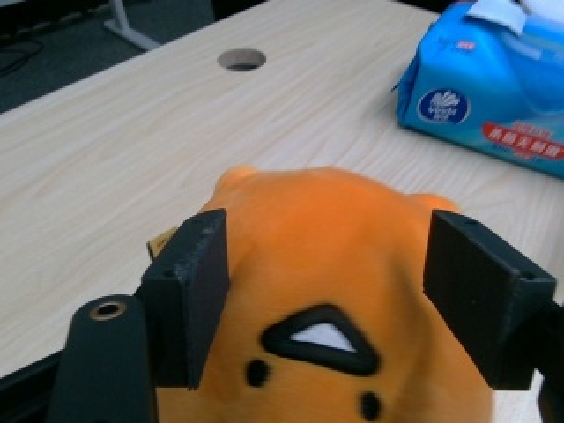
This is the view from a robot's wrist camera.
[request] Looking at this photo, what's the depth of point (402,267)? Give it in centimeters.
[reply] 12.1 centimeters.
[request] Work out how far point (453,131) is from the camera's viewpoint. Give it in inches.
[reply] 11.4 inches.
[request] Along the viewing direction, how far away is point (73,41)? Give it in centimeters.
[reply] 186.5 centimeters.
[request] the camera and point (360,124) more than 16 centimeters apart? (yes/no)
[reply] Yes.
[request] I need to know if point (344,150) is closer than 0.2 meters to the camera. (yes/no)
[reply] No.
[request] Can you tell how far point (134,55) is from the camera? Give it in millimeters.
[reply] 1767 millimeters.
